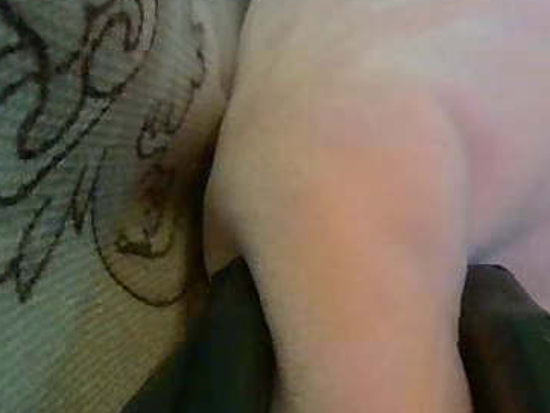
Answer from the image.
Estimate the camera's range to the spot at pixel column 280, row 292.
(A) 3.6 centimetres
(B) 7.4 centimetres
B

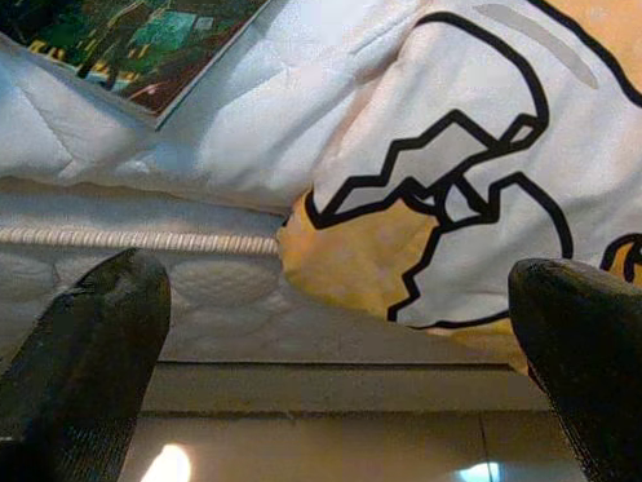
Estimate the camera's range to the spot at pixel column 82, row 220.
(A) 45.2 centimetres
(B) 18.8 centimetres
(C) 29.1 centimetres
C

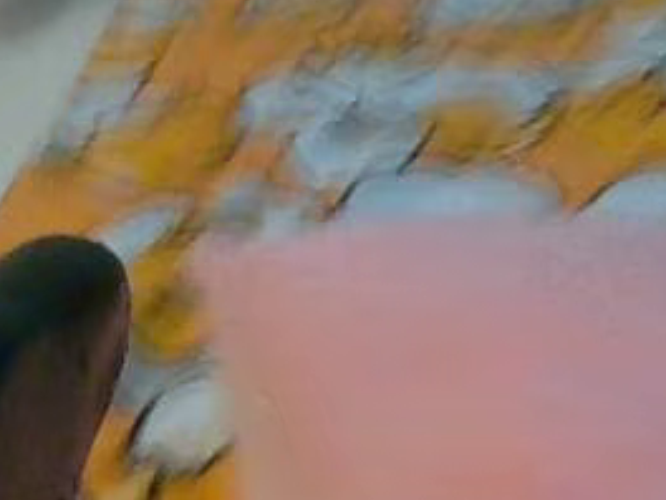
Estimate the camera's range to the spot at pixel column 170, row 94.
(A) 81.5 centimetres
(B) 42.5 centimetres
A

